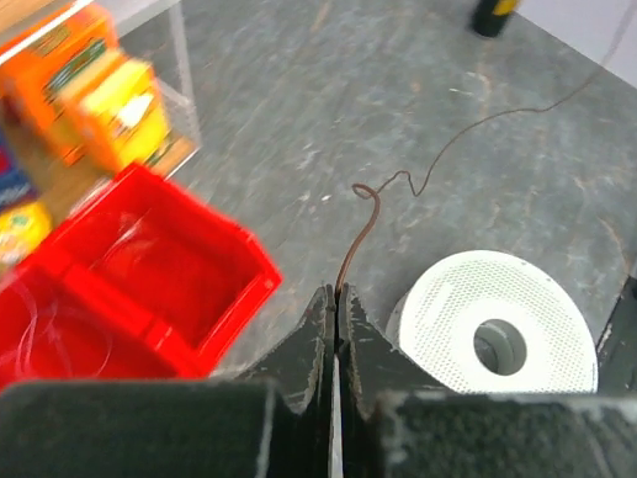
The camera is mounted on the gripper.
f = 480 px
Query: What depth would a depth sensor at the camera report for the spot at pixel (361, 317)? Report lengths in millimetres.
Result: 117
Query: Identify whichever of the spot at pixel (423, 455) and the spot at pixel (446, 266) lies farther from the camera.
Result: spot at pixel (446, 266)
Query: which one is more distant the spot at pixel (553, 138) or the spot at pixel (142, 117)
Result: spot at pixel (553, 138)
Query: What's the depth of the spot at pixel (447, 290) in this frame? Report lengths in millimetres.
Result: 469
Query: What's the depth of the spot at pixel (386, 11) in this frame? Report lengths in millimetres.
Result: 733
Query: How far is the spot at pixel (423, 455) away from the spot at pixel (386, 11)? Report lengths in millimetres.
Result: 797
